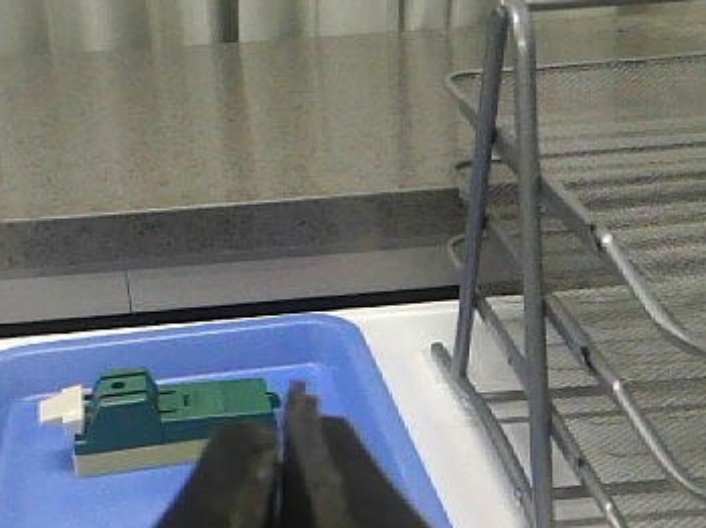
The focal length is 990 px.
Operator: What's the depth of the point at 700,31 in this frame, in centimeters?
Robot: About 122.2 centimeters.
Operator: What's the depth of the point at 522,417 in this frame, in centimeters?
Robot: About 62.4 centimeters.
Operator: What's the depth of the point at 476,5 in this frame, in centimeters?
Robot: About 131.7 centimeters.
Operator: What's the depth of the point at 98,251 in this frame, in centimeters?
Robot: About 72.7 centimeters.
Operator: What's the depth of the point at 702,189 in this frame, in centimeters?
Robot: About 56.2 centimeters.
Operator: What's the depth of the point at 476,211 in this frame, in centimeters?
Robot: About 58.5 centimeters.
